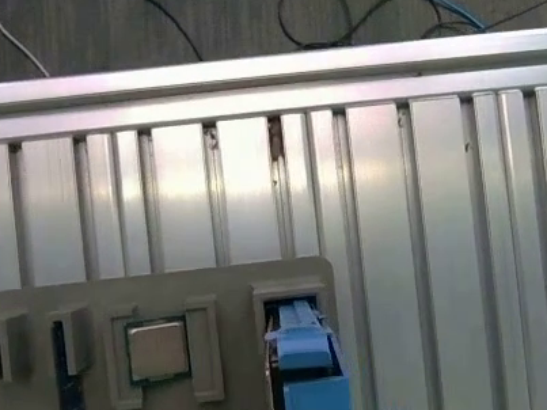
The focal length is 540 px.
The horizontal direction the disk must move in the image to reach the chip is left.
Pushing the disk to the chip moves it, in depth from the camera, farther
